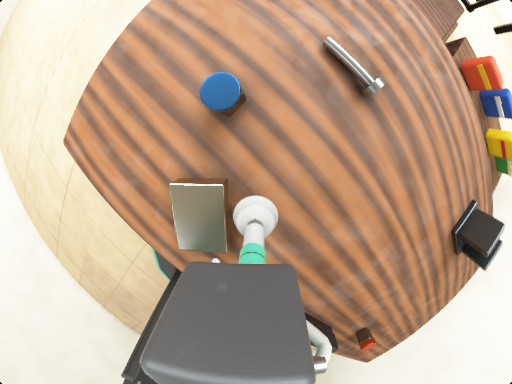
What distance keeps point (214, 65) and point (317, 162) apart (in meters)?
0.172

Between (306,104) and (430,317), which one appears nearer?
(306,104)

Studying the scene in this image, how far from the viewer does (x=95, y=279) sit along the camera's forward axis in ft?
4.569

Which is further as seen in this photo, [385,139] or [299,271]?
[299,271]

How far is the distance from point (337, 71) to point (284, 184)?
159mm

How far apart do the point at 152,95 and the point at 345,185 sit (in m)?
0.277

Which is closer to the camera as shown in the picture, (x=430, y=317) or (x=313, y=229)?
(x=313, y=229)

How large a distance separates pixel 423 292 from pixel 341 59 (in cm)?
53.6

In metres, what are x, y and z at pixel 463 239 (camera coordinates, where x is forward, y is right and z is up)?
(0.219, 0.429, -0.098)

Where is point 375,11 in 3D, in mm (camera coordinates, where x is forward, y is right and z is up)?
(150, 174, 263)

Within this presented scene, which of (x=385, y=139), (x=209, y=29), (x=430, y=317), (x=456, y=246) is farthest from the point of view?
(x=430, y=317)

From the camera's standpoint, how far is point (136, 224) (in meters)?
0.257

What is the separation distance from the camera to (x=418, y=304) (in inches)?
12.53

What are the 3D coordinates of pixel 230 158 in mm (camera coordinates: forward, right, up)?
(225, -30, 40)

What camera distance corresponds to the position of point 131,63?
0.185 metres

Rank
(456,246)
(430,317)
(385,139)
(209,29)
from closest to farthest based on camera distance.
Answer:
1. (209,29)
2. (385,139)
3. (456,246)
4. (430,317)

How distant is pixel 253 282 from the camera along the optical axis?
43 millimetres

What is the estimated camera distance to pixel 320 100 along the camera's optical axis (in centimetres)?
20.1

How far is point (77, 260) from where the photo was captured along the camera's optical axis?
1.337 meters

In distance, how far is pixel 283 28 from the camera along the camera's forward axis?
0.173 m

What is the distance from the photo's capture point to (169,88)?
199mm

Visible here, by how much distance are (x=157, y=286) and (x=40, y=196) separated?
1.716 m

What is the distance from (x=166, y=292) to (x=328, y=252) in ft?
2.706
